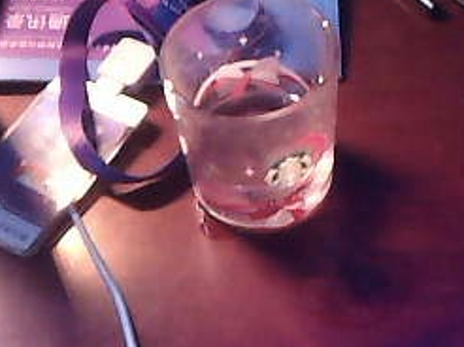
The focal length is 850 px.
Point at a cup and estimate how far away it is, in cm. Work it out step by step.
Pixel: (251, 59)
Opposite edges: (170, 110), (334, 110)
Apparent span = 334 - 170 = 164 px
Physical span ≈ 7.2 cm
Distance = focal length × physical span / apparent span = 850 × 7.2 / 164 = 37.3 cm
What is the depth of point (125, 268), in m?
0.416
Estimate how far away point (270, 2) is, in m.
0.388
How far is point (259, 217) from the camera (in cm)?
41.2
